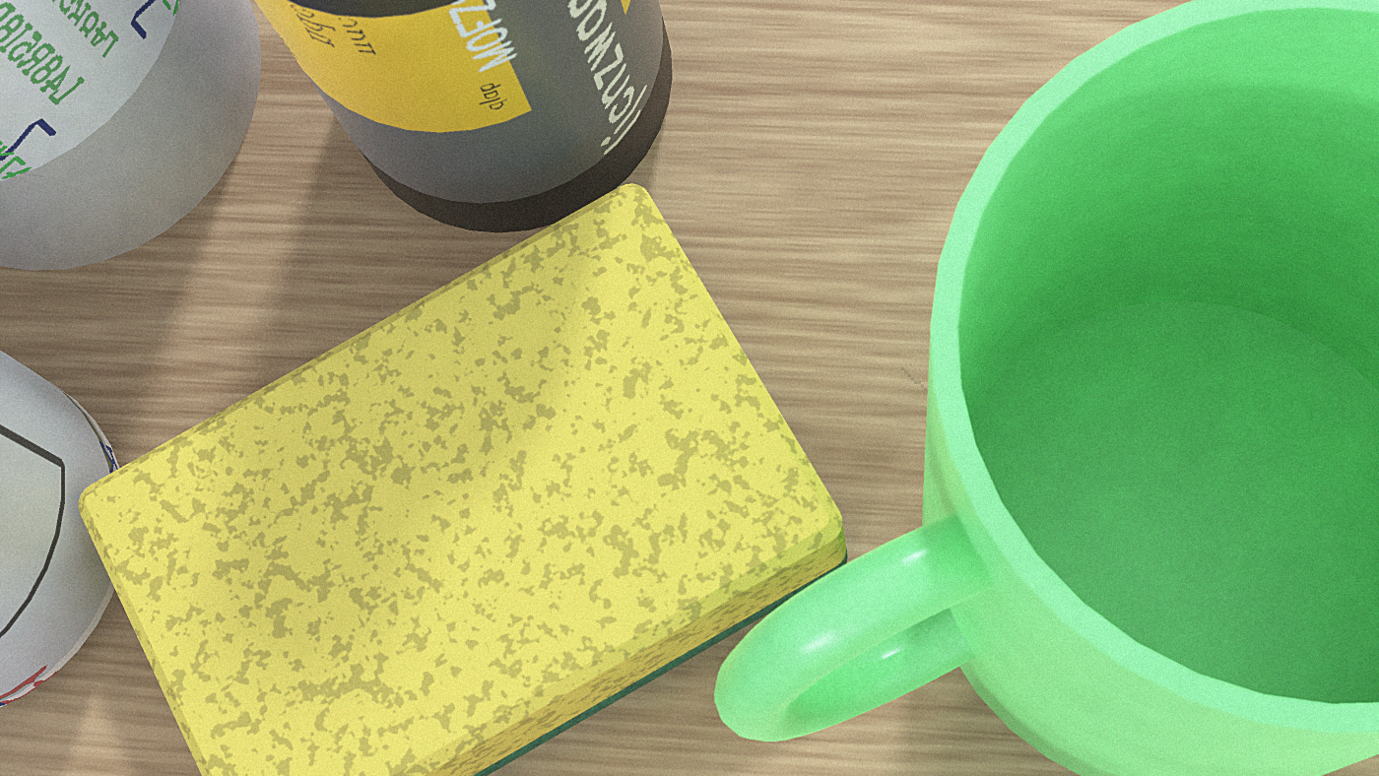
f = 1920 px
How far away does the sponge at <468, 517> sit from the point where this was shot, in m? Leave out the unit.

0.299

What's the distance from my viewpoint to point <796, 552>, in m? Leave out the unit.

0.293

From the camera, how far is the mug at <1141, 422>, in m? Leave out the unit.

0.320

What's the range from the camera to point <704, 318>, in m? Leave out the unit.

0.304

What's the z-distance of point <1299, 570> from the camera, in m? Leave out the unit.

0.310

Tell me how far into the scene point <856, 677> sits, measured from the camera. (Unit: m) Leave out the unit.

0.284

